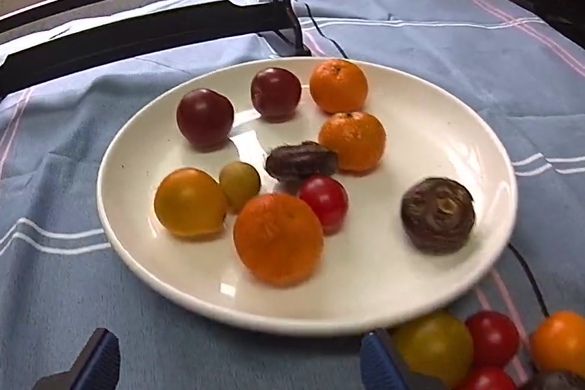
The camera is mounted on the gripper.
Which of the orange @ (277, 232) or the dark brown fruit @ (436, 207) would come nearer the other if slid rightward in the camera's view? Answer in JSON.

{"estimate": "the orange"}

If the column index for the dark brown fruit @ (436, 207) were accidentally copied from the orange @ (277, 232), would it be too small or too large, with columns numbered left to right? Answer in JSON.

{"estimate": "too small"}

